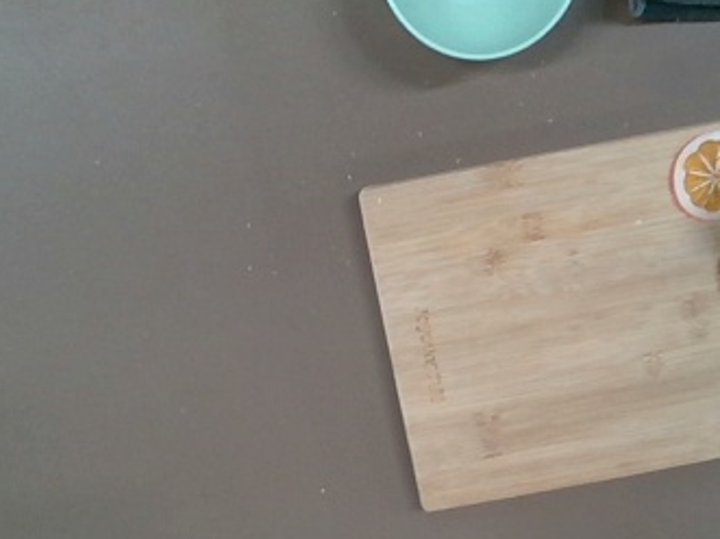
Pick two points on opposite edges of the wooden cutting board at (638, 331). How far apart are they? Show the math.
Real span ≈ 24.0 cm
Opposite edges: (603, 144), (665, 469)
Span in pixels = sqrt((665 - 603)^2 + (469 - 144)^2) = 331 px
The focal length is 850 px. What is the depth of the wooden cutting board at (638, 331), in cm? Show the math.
Distance = focal length * real span / span in pixels = 850 * 24.0 / 331 = 61.6 cm
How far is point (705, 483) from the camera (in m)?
0.63
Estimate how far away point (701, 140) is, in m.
0.55
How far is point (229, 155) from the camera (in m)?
0.56
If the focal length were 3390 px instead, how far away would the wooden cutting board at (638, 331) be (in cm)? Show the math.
Distance = focal length * real span / span in pixels = 3390 * 24.0 / 331 = 245.8 cm
